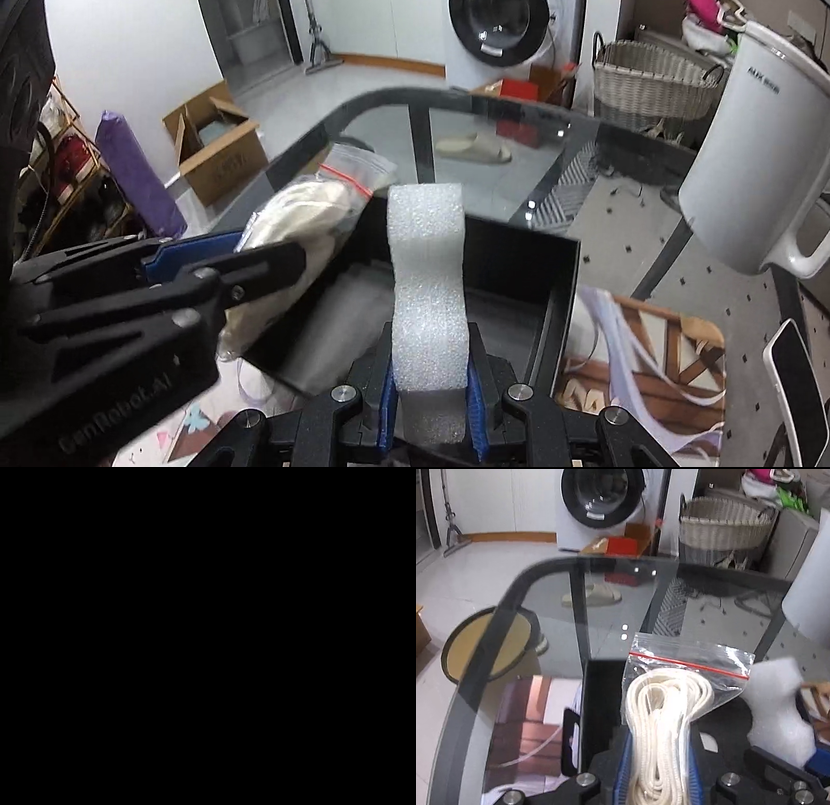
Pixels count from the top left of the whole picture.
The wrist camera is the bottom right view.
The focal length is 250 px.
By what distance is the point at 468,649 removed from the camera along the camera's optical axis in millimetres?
518

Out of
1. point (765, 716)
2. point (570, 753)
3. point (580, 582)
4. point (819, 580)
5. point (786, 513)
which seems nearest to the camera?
point (765, 716)

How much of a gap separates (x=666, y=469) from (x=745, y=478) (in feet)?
1.668

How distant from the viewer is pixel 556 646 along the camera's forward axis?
0.342 meters

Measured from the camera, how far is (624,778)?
78 mm

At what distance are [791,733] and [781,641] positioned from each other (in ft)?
0.897

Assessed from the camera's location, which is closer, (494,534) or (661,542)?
(661,542)

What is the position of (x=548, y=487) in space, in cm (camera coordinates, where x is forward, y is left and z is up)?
(128.7, 49.6, 94.2)

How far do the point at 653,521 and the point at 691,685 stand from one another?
49.08 inches

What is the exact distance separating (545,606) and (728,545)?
85.7cm

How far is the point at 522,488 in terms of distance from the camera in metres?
1.329

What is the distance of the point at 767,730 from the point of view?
121mm

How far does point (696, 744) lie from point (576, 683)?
0.178 metres

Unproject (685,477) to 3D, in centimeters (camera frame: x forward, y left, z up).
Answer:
(101.1, -26.9, 80.8)

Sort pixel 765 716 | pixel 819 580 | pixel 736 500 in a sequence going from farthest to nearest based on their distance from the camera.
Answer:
pixel 736 500, pixel 819 580, pixel 765 716

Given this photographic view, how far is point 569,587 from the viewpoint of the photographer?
1.485 feet

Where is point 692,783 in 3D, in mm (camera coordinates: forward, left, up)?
(77, -25, -54)

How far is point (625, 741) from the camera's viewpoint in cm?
9.8

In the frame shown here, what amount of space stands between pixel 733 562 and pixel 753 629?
2.580ft

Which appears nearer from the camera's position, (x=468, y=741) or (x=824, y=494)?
(x=468, y=741)

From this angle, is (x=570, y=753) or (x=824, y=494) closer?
(x=570, y=753)

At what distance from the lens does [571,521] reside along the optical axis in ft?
4.276

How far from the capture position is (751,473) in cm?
104.8
